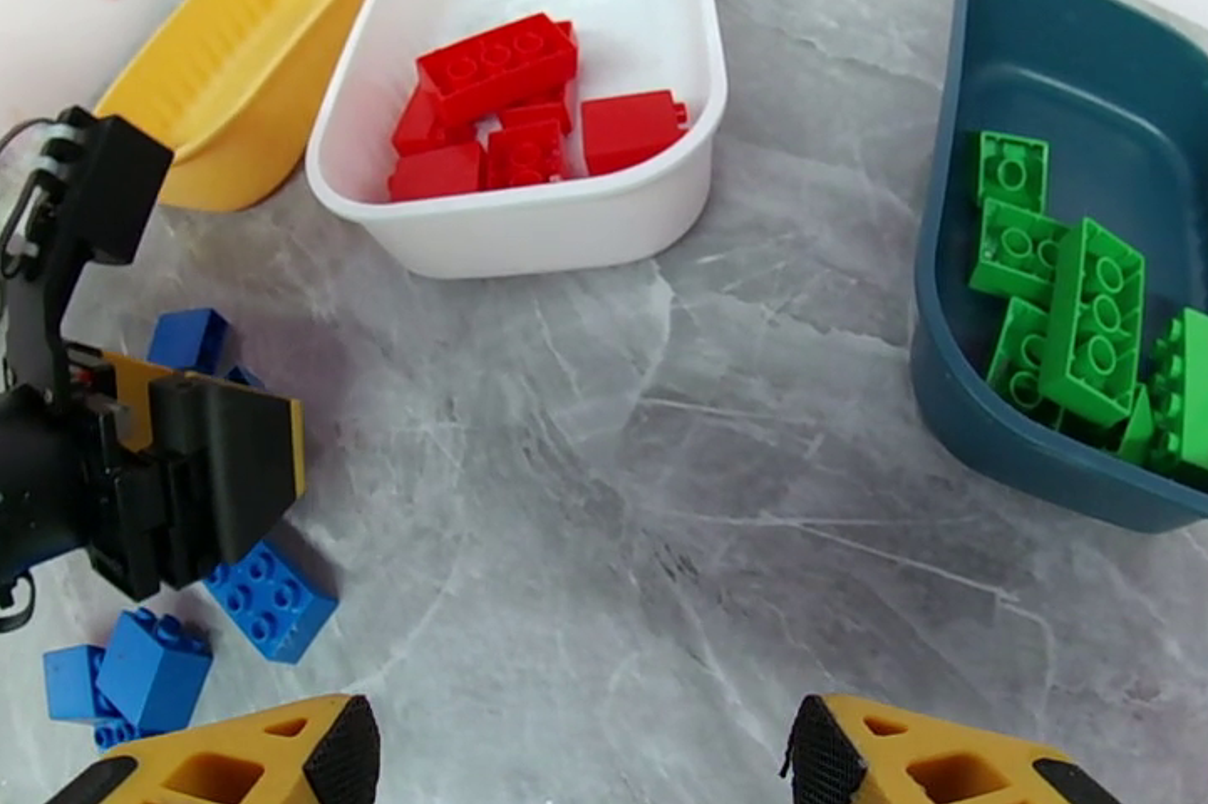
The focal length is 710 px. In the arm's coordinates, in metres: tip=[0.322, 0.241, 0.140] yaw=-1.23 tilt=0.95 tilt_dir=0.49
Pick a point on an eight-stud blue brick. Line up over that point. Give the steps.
Eight-stud blue brick: at (72, 667)
Going straight down, the gripper lands at: (668, 716)
Gap right in the picture: about -0.242 m
Gap up in the picture: about -0.006 m (measured parallel to the ground, though from here the point appears above the landing spot)
Picture right, in the arm's axes = (cos(yaw), sin(yaw)) = (cos(-1.23), sin(-1.23)) = (0.334, -0.942)
Picture up, in the arm's axes = (-sin(yaw), cos(yaw)) = (0.942, 0.334)
Move = gap right * picture right + gap up * picture up = -0.242 * (0.334, -0.942) + (-0.006) * (0.942, 0.334) = (-0.086, 0.226) m
New position = tip + move = (0.322, 0.241) + (-0.086, 0.226) = (0.236, 0.467) m
Length of the move = sqrt((-0.086)^2 + 0.226^2) = 0.242 m
Already lined up (within 0.02 m)? 0.242 >= 0.02, so no
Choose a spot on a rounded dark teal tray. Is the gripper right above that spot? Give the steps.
Rounded dark teal tray: at (1054, 62)
Going straight down, the gripper lands at: (668, 716)
Gap right in the picture: about 0.220 m
Gap up in the picture: about 0.261 m
Picture right, in the arm's axes = (cos(yaw), sin(yaw)) = (cos(-1.23), sin(-1.23)) = (0.334, -0.942)
Picture up, in the arm's axes = (-sin(yaw), cos(yaw)) = (0.942, 0.334)
Move = gap right * picture right + gap up * picture up = 0.220 * (0.334, -0.942) + 0.261 * (0.942, 0.334) = (0.319, -0.120) m
New position = tip + move = (0.322, 0.241) + (0.319, -0.120) = (0.641, 0.121) m
Length of the move = sqrt(0.319^2 + (-0.120)^2) = 0.341 m
Lined up (within 0.02 m)? 0.341 >= 0.02, so no
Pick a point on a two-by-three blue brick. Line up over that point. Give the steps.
Two-by-three blue brick: at (190, 337)
Going straight down, the gripper lands at: (668, 716)
Gap right in the picture: about -0.211 m
Gap up in the picture: about 0.155 m
Picture right, in the arm's axes = (cos(yaw), sin(yaw)) = (cos(-1.23), sin(-1.23)) = (0.334, -0.942)
Picture up, in the arm's axes = (-sin(yaw), cos(yaw)) = (0.942, 0.334)
Move = gap right * picture right + gap up * picture up = -0.211 * (0.334, -0.942) + 0.155 * (0.942, 0.334) = (0.076, 0.251) m
New position = tip + move = (0.322, 0.241) + (0.076, 0.251) = (0.398, 0.492) m
Length of the move = sqrt(0.076^2 + 0.251^2) = 0.262 m
Already lined up (within 0.02 m)? 0.262 >= 0.02, so no
